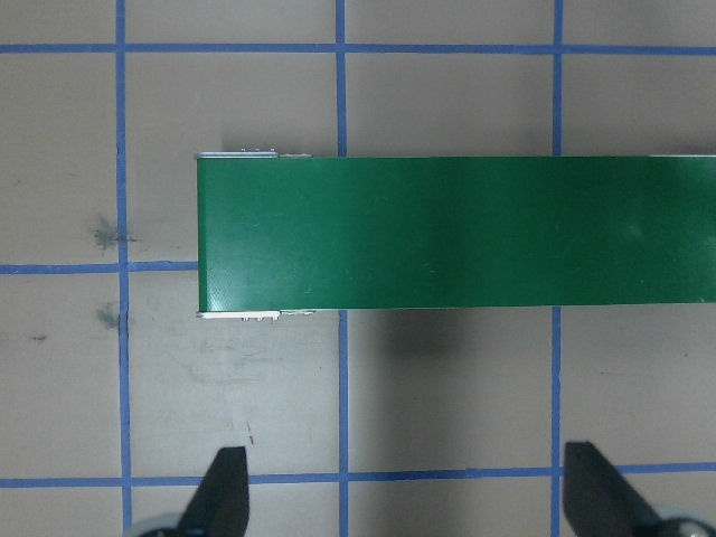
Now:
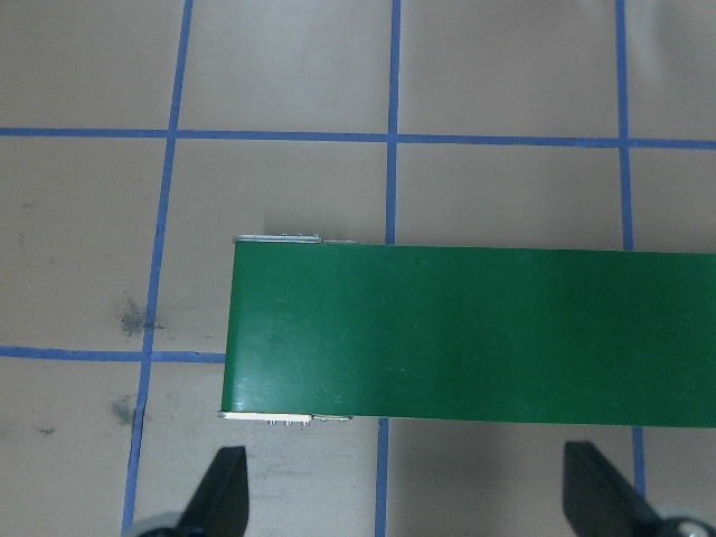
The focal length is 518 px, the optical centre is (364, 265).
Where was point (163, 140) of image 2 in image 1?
[112, 54]
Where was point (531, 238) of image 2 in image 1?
[471, 144]
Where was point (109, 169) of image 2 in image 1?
[60, 87]
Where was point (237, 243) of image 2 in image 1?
[199, 160]
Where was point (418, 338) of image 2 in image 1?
[370, 240]
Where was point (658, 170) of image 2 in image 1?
[587, 76]
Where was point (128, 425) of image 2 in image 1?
[114, 328]
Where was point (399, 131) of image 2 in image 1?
[347, 41]
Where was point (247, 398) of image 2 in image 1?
[222, 300]
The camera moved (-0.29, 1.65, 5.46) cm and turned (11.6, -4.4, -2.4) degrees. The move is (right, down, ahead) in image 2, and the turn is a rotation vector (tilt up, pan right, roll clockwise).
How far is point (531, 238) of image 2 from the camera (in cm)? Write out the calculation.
In image 1: (471, 144)
Lens distortion: small
Without the rotation = (471, 144) rotated by (-11.6, 4.4, 2.4) degrees = (513, 255)
Disparity in x = 513 - 531 = -18 px
Pixels from centre = 513 - 364 = 149 px
Depth = (focal length * move right - pixels from centre * move ahead) / disparity = (518 * (-0.29) - 149 * 5.46) / (-18) = (-150.22 - 813.54) / (-18) = -963.76 / (-18) = 53.5 cm
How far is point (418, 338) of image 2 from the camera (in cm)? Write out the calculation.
In image 1: (370, 240)
Lens distortion: small
Without the rotation = (370, 240) rotated by (-11.6, 4.4, 2.4) degrees = (409, 347)
Disparity in x = 409 - 418 = -9 px, too small to triangulate
Depth: about 45.1 cm
